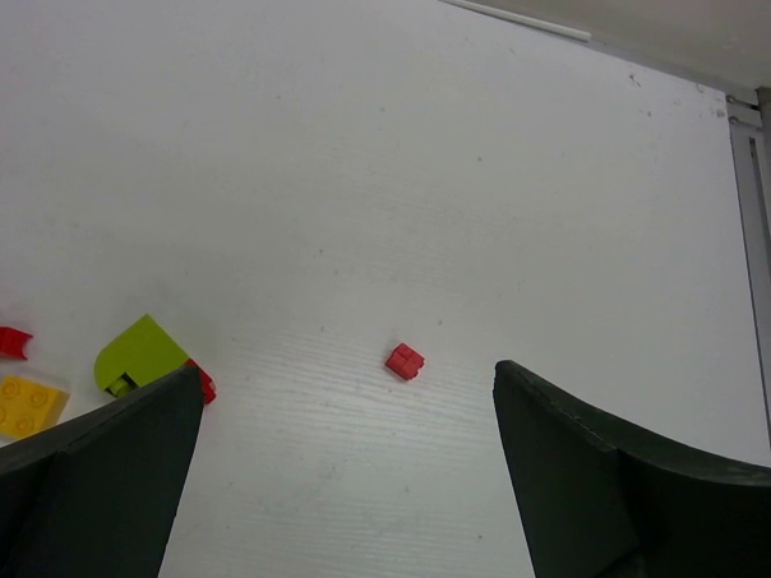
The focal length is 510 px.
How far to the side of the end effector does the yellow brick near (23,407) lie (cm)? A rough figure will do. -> Left 19 cm
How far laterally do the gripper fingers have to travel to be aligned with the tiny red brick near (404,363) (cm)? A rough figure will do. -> Right 3 cm
